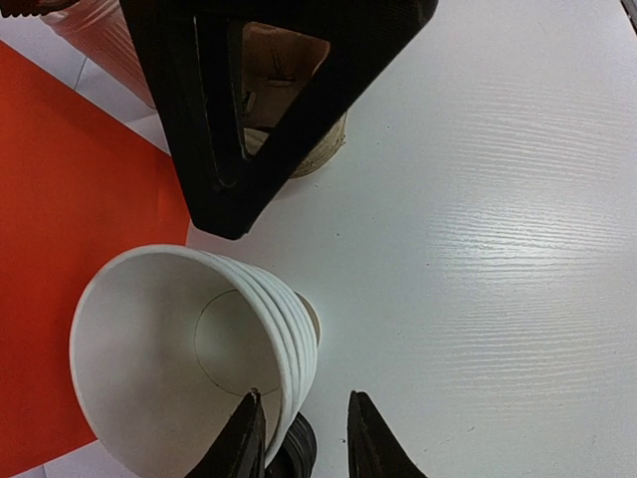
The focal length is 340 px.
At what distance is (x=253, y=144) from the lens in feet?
0.623

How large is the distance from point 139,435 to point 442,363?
0.201 metres

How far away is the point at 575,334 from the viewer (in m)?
0.201

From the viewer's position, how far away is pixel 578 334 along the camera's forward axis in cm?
20.0

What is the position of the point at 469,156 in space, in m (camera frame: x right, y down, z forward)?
(0.126, -0.060, 0.241)

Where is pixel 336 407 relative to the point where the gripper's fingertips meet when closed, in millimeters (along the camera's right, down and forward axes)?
(21, 78, 139)

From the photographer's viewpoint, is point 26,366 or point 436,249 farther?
point 436,249

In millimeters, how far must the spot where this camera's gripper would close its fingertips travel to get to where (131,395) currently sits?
81

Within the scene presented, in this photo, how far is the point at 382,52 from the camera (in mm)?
54

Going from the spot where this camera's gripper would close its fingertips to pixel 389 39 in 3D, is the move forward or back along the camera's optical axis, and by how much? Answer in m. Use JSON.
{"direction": "back", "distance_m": 0.041}

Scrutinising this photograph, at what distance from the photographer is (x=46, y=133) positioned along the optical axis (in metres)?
0.126

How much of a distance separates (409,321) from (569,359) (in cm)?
14.1

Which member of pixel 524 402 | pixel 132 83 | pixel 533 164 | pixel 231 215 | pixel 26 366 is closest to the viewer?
pixel 231 215

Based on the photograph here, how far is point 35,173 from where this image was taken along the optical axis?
0.406ft

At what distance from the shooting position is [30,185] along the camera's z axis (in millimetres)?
122

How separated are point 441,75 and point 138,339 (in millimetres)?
291

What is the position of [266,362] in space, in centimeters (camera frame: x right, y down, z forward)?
(-2.2, 6.7, 16.7)

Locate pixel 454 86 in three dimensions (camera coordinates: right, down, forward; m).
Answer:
(0.124, -0.125, 0.252)

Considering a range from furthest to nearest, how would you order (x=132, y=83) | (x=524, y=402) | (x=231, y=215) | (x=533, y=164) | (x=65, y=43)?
(x=65, y=43)
(x=132, y=83)
(x=533, y=164)
(x=524, y=402)
(x=231, y=215)

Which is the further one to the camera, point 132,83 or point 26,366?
point 132,83

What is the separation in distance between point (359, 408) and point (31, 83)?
0.610 feet

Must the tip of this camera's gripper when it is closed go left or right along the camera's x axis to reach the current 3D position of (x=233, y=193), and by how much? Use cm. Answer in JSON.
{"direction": "left", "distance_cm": 2.0}

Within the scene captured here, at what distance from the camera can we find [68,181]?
5.73 inches

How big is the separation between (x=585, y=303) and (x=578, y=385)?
6.8cm

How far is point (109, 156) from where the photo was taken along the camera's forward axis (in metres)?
0.175

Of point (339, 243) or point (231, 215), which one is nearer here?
point (231, 215)

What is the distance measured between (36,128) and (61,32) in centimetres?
12.0
